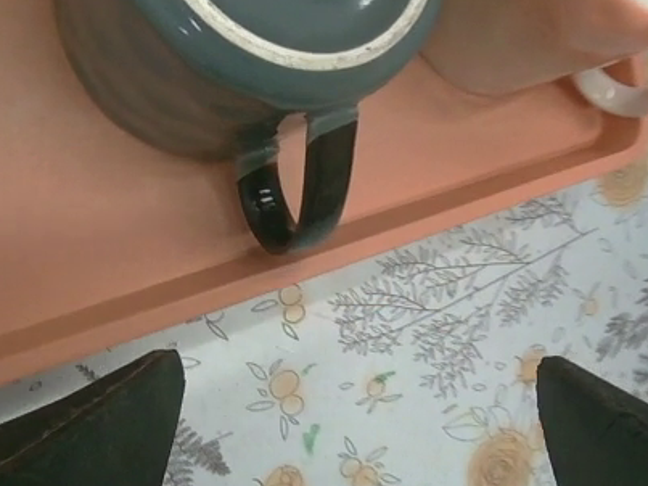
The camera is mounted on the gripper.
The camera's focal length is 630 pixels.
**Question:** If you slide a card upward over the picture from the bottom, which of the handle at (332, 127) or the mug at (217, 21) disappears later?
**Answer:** The mug

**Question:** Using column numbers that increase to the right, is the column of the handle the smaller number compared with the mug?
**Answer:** No

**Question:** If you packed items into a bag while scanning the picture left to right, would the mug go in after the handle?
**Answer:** No

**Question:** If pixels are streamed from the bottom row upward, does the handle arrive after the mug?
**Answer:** No

